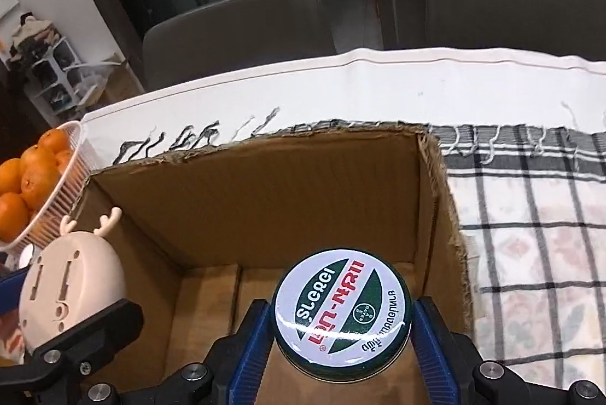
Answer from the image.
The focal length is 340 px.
1. Would nudging the camera leftward bring the round cream deer-antler toy closer to the middle of the view?
Yes
2. To hold on to the round cream deer-antler toy for as long as possible while panning, which way should the camera go, left or right?
Left
